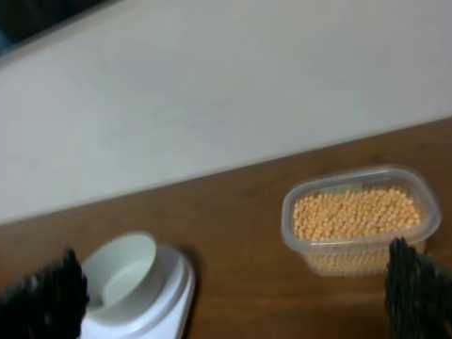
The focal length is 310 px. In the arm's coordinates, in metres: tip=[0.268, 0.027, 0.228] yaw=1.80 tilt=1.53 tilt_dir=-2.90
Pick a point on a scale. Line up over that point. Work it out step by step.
Scale: at (158, 324)
Spot straight below the gripper: below the picture
Gap right in the picture ≈ -0.164 m
Gap up in the picture ≈ 0.163 m
Picture right, in the arm's axes = (cos(yaw), sin(yaw)) = (cos(1.80), sin(1.80)) = (-0.227, 0.974)
Picture up, in the arm's axes = (-sin(yaw), cos(yaw)) = (-0.974, -0.227)
Move = gap right · picture right + gap up · picture up = -0.164 · (-0.227, 0.974) + 0.163 · (-0.974, -0.227) = (-0.122, -0.197) m
New position = tip + move = (0.268, 0.027) + (-0.122, -0.197) = (0.146, -0.170) m
Distance to move = √((-0.122)² + (-0.197)²) = 0.232 m
Lined up already (within 0.02 m)? 0.232 ≥ 0.02, so no
